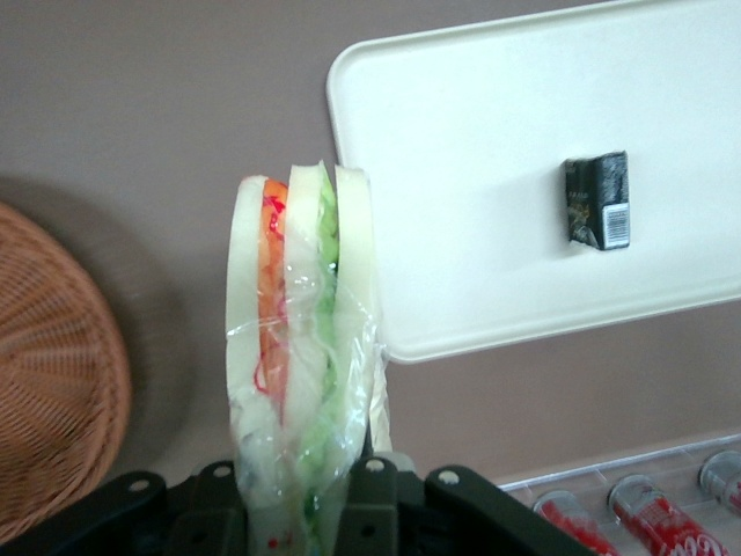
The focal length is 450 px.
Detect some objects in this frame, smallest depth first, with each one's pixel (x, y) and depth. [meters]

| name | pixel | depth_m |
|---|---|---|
| small black package | [598, 188] | 0.351 |
| white tray | [462, 136] | 0.378 |
| brown wicker basket | [65, 382] | 0.387 |
| red soda can | [642, 507] | 0.428 |
| red soda can | [560, 507] | 0.442 |

